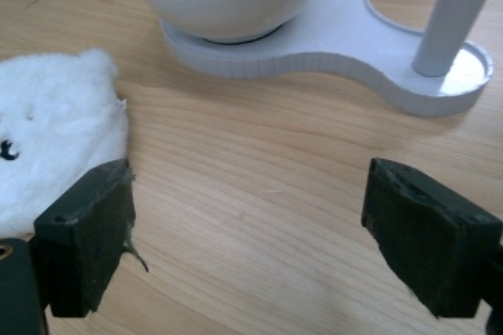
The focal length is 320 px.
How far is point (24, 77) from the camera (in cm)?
20.9
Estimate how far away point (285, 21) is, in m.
0.211
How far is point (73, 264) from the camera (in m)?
0.065
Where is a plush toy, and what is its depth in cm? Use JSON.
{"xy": [26, 124], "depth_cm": 19.0}
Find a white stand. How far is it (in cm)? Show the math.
Position in the image: (337, 40)
Opposite edges: (172, 50), (483, 50)
Apparent span = 483 - 172 = 311 px
Actual span ~ 20.1 cm
Depth = focal length * actual span / apparent span = 320 * 20.1 / 311 = 20.7 cm
